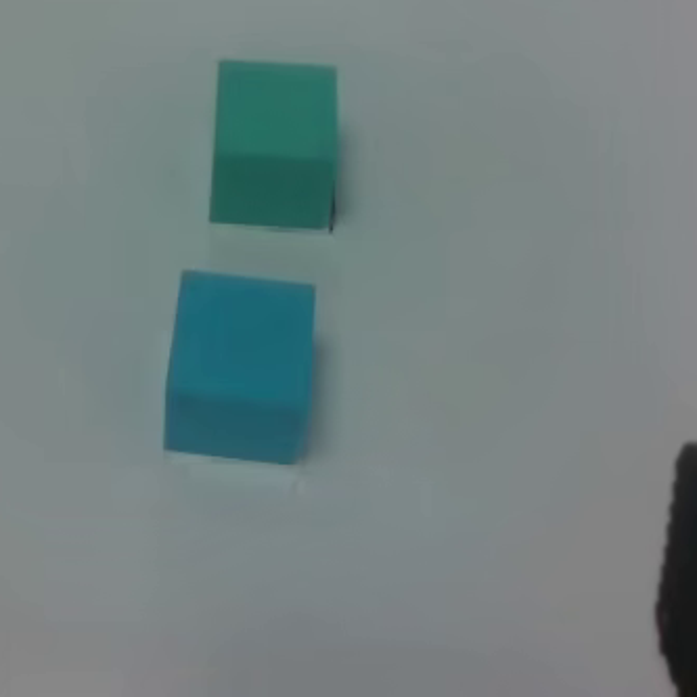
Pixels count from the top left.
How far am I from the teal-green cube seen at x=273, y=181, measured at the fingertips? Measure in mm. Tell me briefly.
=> Around 299 millimeters to the teal-green cube seen at x=273, y=181.
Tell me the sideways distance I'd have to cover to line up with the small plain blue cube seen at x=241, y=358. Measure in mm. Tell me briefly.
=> Approximately 21 millimeters right.
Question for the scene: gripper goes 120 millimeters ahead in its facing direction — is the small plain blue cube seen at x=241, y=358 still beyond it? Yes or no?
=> yes
